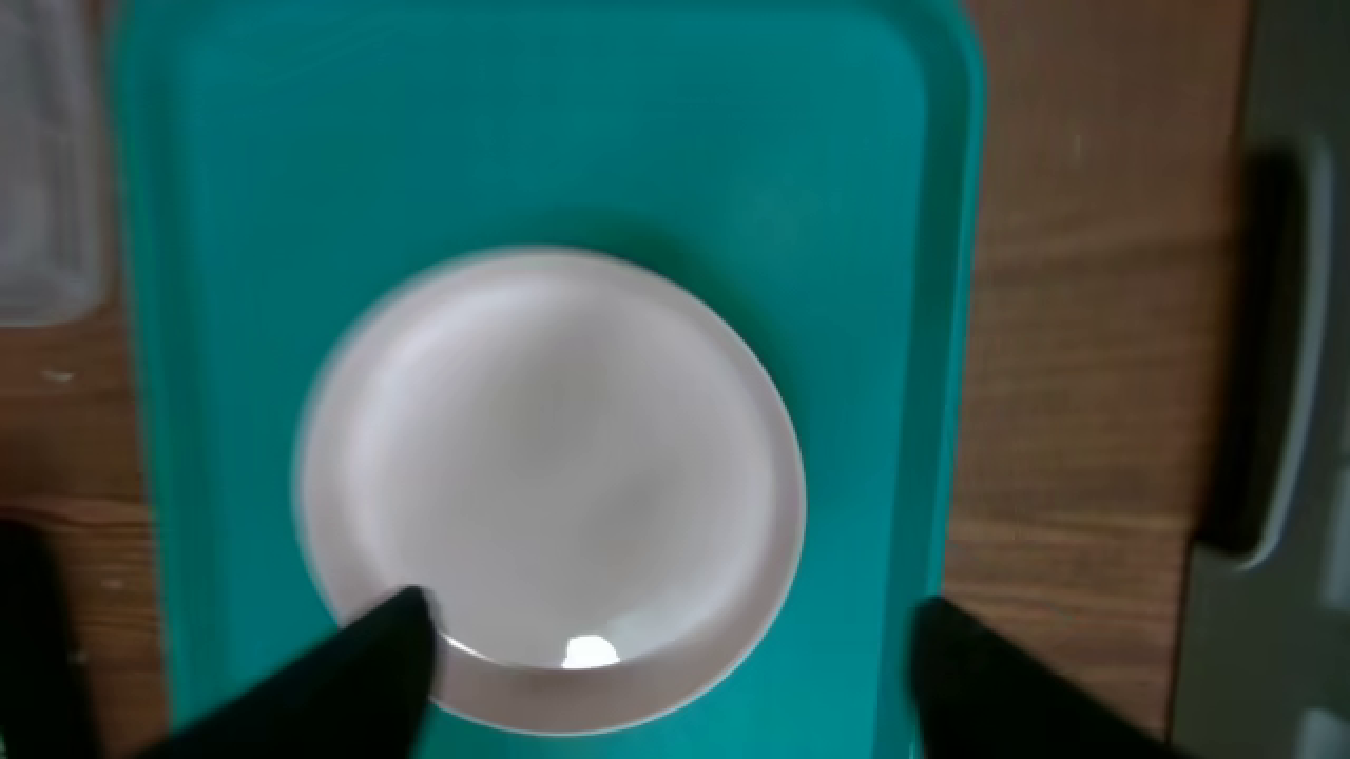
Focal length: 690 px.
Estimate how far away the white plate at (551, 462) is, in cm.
27.0
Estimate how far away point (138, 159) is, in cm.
25.1
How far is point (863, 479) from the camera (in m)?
0.278
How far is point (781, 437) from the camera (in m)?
0.270
